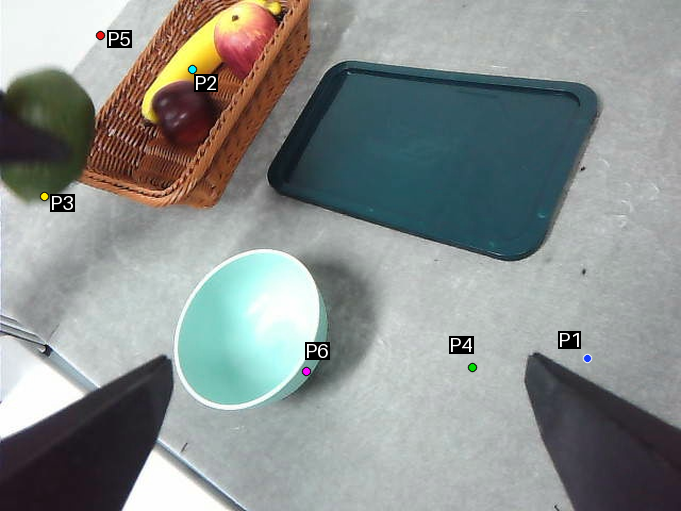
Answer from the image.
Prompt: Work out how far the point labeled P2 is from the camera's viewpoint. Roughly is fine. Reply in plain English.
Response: Close to 53 centimeters.

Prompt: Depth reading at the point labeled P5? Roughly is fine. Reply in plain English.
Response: I'd say 75 centimeters.

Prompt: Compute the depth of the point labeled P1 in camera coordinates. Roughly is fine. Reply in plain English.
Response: Roughly 31 centimeters from the viewpoint.

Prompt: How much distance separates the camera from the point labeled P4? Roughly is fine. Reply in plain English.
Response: Maybe 33 centimeters.

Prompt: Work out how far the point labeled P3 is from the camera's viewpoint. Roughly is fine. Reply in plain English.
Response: It's about 30 centimeters away.

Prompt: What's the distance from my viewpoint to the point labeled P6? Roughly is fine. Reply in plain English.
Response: I'd say 34 centimeters.

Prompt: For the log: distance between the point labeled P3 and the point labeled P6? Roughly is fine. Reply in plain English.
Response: They're about 20 centimeters apart.

